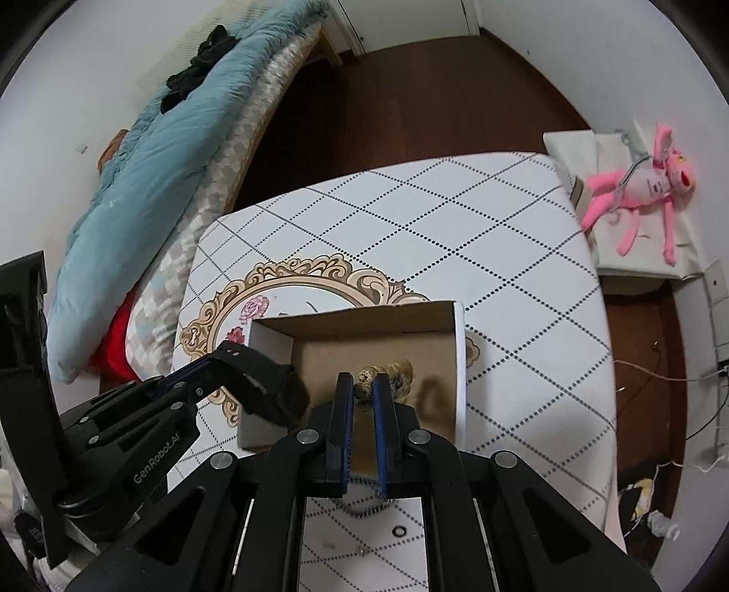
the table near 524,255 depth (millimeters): 236
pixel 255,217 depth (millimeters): 392
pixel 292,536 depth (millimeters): 44
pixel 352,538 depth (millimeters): 207
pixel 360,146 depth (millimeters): 1007
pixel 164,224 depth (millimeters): 425
